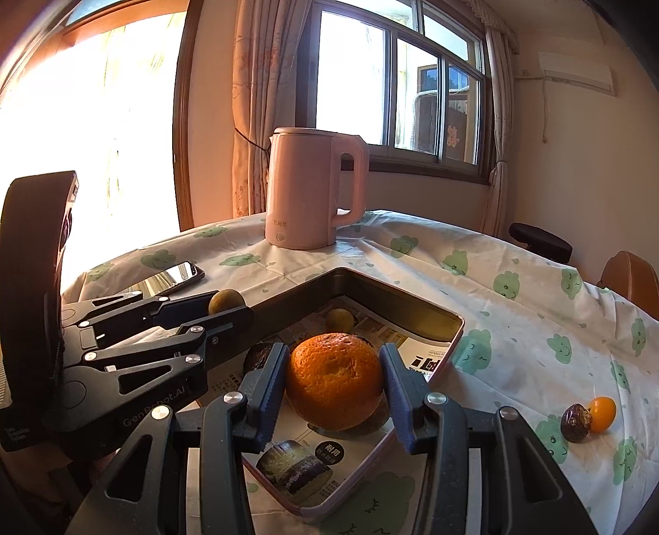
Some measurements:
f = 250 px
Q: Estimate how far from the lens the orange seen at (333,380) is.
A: about 9.6cm
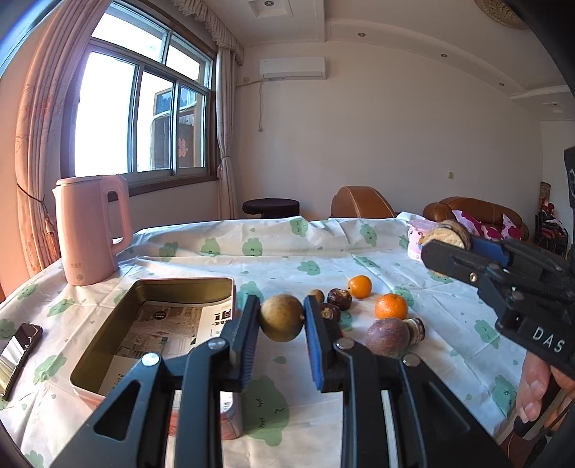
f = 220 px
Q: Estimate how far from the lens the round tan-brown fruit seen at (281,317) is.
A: about 10.0cm
